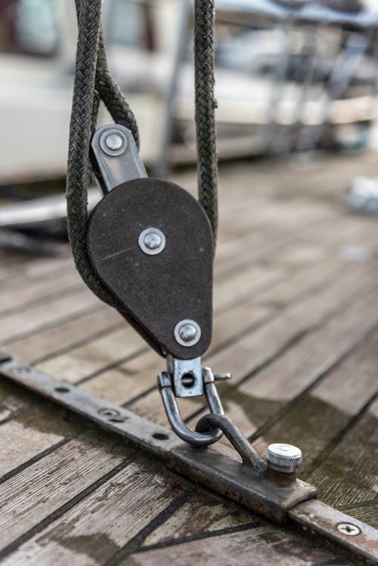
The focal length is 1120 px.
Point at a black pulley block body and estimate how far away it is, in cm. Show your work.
Pixel: (156, 262)
Endpoints: (128, 180), (190, 357)
Span in the image = √((190 − 128)² + (357 − 180)²) = 188 px
Physical span ≈ 8.8 cm
Distance = focal length × physical span ÷ span in the image = 1120 × 8.8 ÷ 188 = 52.4 cm
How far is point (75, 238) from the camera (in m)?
0.516
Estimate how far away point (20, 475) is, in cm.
51.9
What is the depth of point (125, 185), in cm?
51.7
